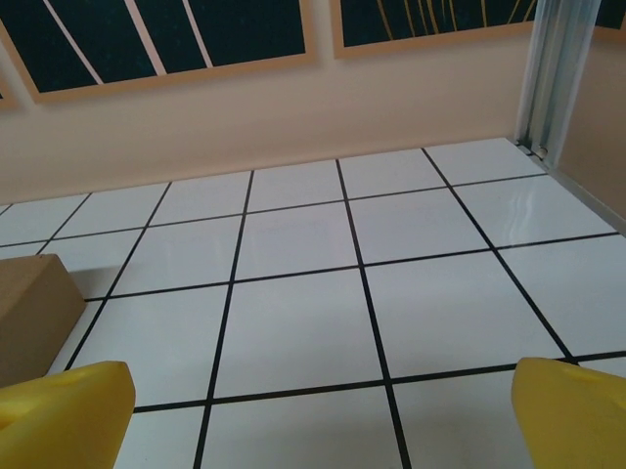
the plain brown cardboard paper box @ column 42, row 303 L-R distance from jaws (inches; positive means right): -7.1
the plain brown cardboard paper box @ column 42, row 303 ahead of fingertips along the approach axis (inches): 5.4
